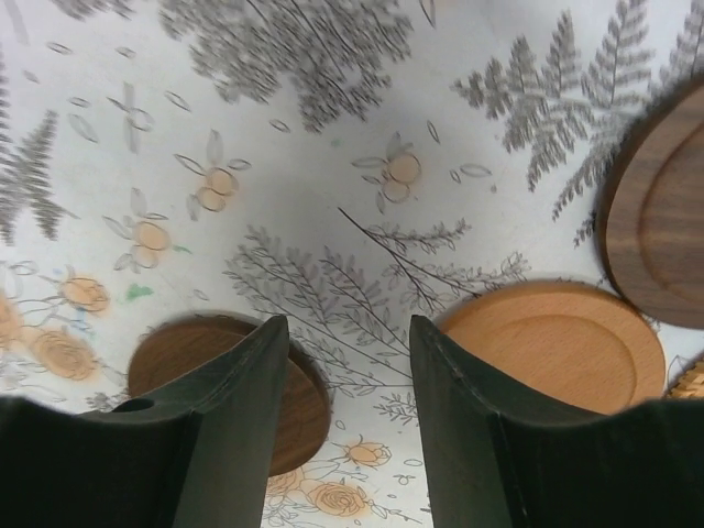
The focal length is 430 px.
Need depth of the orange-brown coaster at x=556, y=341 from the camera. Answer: Roughly 15.3 cm from the viewpoint.
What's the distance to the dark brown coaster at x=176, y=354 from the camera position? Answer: The depth is 17.5 cm.
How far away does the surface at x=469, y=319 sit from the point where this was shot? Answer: 15.3 cm, roughly.
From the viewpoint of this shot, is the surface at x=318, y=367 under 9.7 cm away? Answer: nope
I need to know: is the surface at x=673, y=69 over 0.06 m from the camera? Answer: yep
